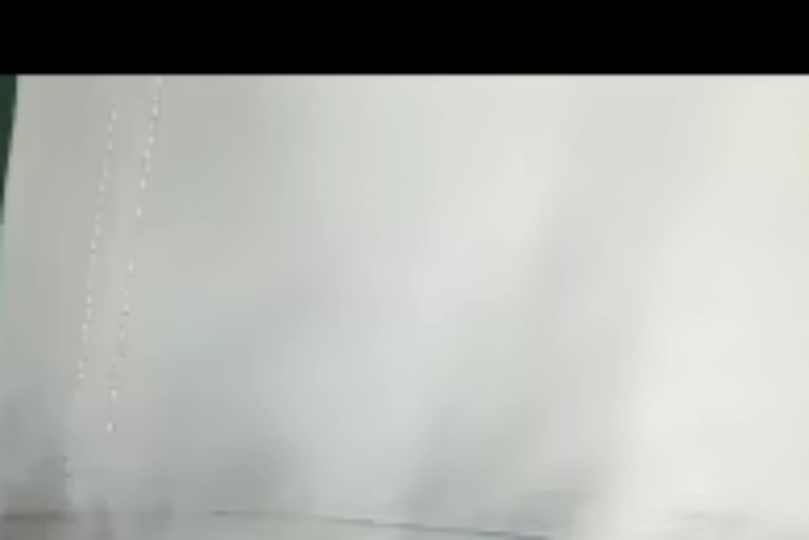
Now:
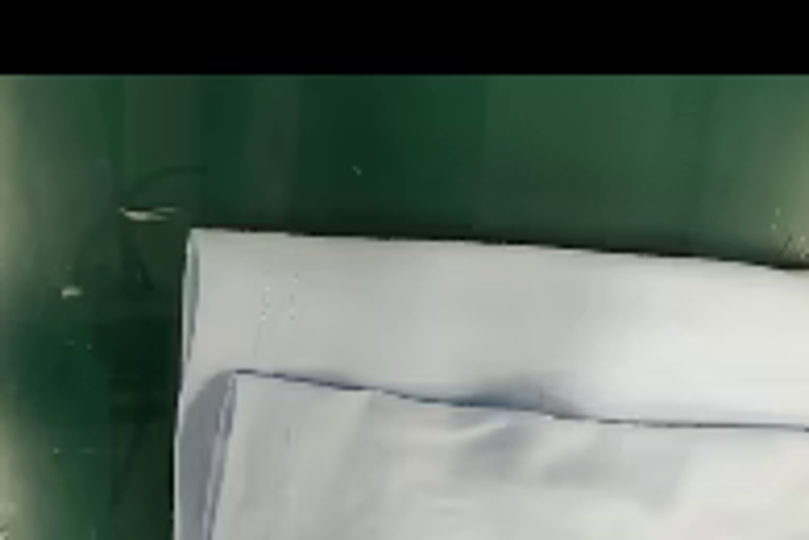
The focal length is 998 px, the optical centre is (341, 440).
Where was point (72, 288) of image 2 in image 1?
out of view
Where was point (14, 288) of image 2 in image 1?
out of view
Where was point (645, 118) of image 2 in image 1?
out of view
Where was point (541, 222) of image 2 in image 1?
out of view
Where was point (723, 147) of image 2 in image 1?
out of view
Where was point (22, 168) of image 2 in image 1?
out of view
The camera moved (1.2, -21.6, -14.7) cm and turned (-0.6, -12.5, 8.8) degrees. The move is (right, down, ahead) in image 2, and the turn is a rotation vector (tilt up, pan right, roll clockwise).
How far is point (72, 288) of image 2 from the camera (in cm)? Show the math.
In image 1: out of view, so can't triangulate
Depth ≈ 21.8 cm
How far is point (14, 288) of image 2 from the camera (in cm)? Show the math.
In image 1: out of view, so can't triangulate
Depth ≈ 21.6 cm
